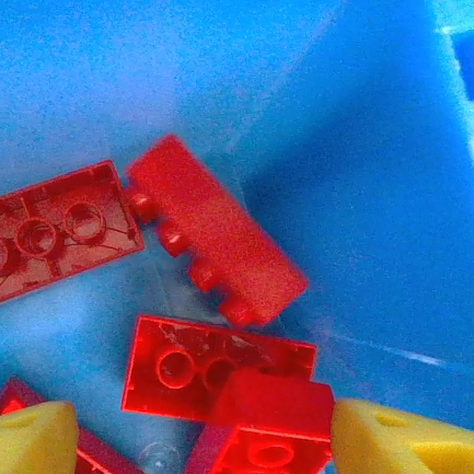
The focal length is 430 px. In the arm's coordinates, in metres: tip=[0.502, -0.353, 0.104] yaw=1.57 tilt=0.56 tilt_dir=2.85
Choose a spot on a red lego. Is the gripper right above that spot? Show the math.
Red lego: pixel (14, 243)
Where the gripper would land: (176, 383)
Gap right in the image: about -0.052 m
Gap up in the image: about 0.046 m
Image right, in the arm's axes = (cos(yaw), sin(yaw)) = (cos(1.57), sin(1.57)) = (0.001, 1.000)
Image up, in the arm's axes = (-sin(yaw), cos(yaw)) = (-1.000, 0.001)
Move = gap right * image right + gap up * image up = -0.052 * (0.001, 1.000) + 0.046 * (-1.000, 0.001) = (-0.046, -0.052) m
Target = tip + move = (0.502, -0.353) + (-0.046, -0.052) = (0.456, -0.405) m
Distance to move = sqrt((-0.046)^2 + (-0.052)^2) = 0.069 m
Lined up (within 0.02 m)? 0.069 >= 0.02, so no
